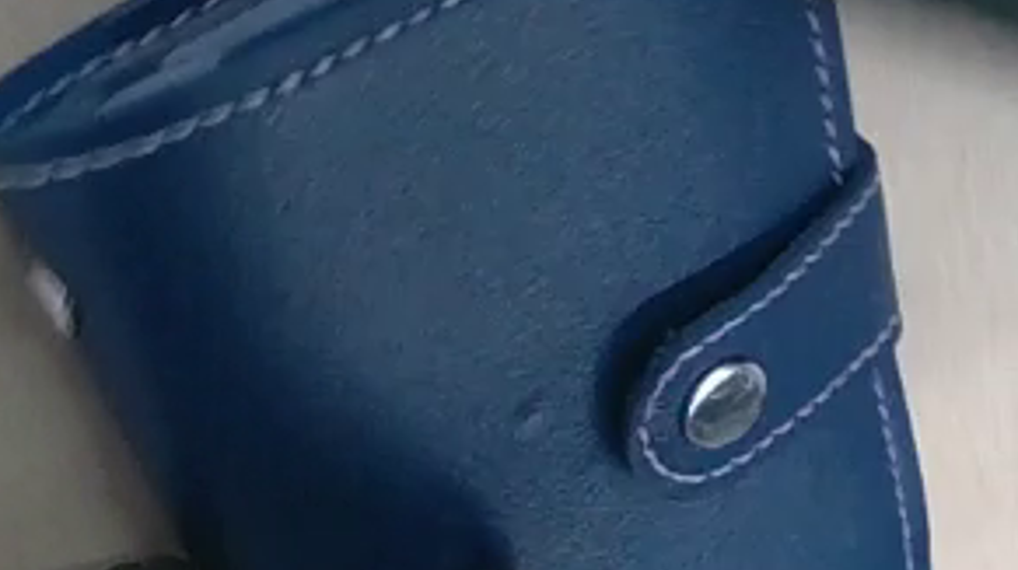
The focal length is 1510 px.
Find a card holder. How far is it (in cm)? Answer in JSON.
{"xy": [481, 274], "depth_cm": 13.2}
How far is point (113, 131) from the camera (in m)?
0.117
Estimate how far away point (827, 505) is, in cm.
16.5
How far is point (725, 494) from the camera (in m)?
0.156
